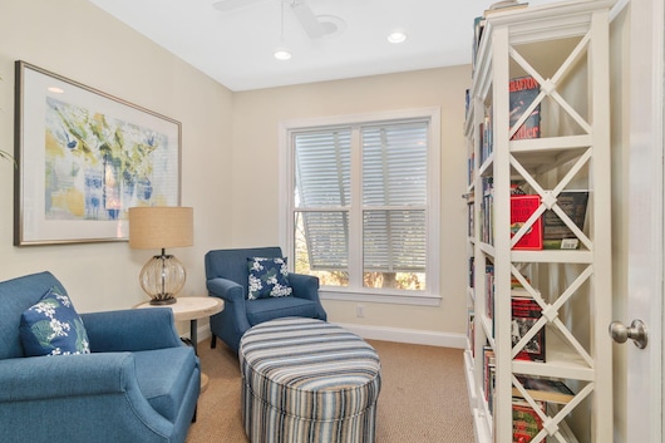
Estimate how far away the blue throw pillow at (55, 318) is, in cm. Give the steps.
Edges: (19, 330), (86, 330)
True size ≈ 27.9 cm
Size in the image = 86 - 19 = 67 px
Focal length ≈ 340 px
Distance = focal length × true size / size in the image = 340 × 27.9 / 67 = 141.6 cm
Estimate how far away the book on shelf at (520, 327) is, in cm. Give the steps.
Edges: (528, 298), (529, 360)
True size ≈ 23.2 cm
Size in the image = √((529 - 528)² + (360 - 298)²) = 62 px
Distance = focal length × true size / size in the image = 340 × 23.2 / 62 = 127.2 cm
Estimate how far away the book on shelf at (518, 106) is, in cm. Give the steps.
Edges: (525, 76), (525, 139)
True size ≈ 24.5 cm
Size in the image = 139 - 76 = 63 px
Distance = focal length × true size / size in the image = 340 × 24.5 / 63 = 132.2 cm
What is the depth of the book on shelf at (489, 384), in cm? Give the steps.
Edges: (490, 348), (490, 413)
True size ≈ 32.2 cm
Size in the image = 413 - 348 = 65 px
Distance = focal length × true size / size in the image = 340 × 32.2 / 65 = 168.4 cm
